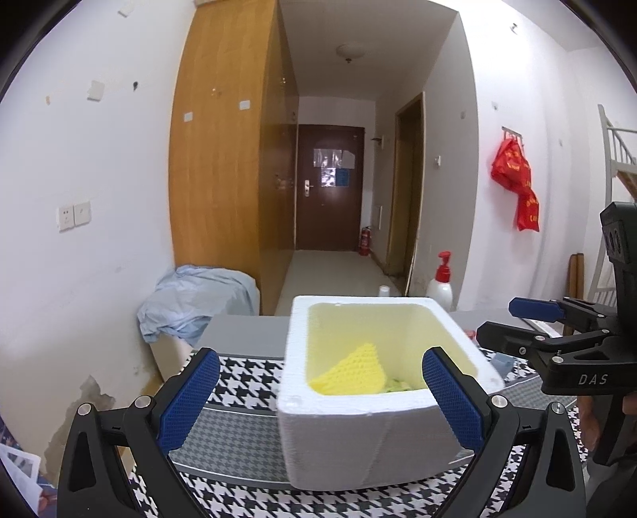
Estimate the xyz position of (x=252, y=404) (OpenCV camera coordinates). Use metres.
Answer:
(-0.101, 0.187, 0.318)

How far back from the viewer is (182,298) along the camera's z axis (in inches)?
43.32

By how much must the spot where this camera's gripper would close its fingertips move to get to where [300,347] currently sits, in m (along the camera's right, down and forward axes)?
(-0.017, 0.025, 0.071)

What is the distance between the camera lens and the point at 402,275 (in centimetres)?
289.6

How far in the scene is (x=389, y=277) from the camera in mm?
2961

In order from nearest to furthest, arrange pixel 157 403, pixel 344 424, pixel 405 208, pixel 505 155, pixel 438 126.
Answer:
pixel 157 403
pixel 344 424
pixel 505 155
pixel 438 126
pixel 405 208

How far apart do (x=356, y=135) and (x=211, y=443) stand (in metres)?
4.04

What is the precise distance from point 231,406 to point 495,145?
174.4cm

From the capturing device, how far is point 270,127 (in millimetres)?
1403

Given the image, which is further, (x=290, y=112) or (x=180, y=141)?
(x=290, y=112)

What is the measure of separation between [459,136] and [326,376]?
5.742ft

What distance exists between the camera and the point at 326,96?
10.290ft

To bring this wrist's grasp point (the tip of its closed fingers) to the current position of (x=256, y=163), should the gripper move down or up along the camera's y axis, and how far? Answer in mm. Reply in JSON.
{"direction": "up", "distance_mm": 659}

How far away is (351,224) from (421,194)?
1.97m

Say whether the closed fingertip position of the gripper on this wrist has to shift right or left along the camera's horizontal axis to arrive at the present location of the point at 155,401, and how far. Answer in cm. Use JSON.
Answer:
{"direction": "left", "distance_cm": 5.7}

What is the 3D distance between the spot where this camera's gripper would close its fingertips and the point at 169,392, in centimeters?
8.2

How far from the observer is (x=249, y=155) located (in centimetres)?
119.8

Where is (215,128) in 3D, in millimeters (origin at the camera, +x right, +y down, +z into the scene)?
(-598, -848, 1124)

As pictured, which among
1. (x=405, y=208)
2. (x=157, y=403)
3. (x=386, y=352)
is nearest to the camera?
(x=157, y=403)

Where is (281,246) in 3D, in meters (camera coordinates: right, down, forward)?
(-0.379, -0.301, 2.336)

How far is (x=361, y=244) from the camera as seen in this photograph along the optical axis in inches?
151.49

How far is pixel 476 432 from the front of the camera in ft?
0.18

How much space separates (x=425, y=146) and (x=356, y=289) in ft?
5.25

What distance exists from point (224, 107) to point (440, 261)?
1.79 meters

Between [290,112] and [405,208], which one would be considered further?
[405,208]

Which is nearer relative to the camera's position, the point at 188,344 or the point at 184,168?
the point at 188,344

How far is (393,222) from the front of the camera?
9.074 feet
